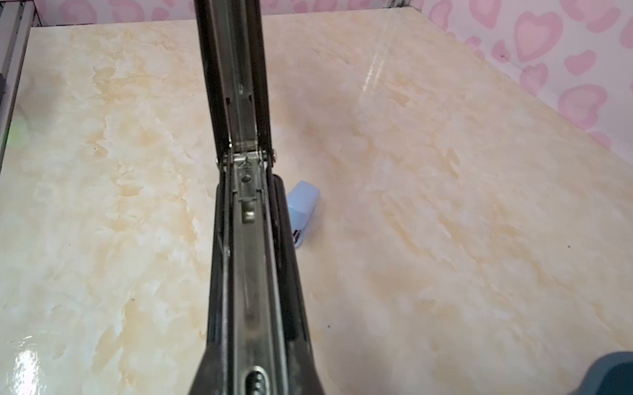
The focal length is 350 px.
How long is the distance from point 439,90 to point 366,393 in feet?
1.37

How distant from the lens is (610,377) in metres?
0.26

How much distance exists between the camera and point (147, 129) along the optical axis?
14.38 inches

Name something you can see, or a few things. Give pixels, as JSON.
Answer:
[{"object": "bare metal rail", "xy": [246, 292]}]

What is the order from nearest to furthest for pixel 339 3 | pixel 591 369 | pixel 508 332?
pixel 591 369
pixel 508 332
pixel 339 3

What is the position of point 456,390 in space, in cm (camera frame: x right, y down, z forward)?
(9.3, 12.4, 28.1)

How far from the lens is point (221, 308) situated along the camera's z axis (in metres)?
0.08

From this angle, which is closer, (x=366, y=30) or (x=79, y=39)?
(x=79, y=39)

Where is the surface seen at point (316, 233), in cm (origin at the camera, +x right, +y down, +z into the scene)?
(-0.3, 3.0, 33.4)

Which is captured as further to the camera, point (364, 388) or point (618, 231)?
point (618, 231)

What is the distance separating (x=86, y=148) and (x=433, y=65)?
524mm

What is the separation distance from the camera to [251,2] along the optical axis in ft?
0.34

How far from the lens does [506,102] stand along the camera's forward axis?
22.04 inches

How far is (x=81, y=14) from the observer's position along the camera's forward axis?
532mm

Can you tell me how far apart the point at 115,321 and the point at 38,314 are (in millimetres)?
56

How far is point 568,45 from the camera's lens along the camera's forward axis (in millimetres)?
570

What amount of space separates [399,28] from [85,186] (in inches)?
23.29

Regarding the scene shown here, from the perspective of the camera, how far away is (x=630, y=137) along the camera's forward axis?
0.54 meters
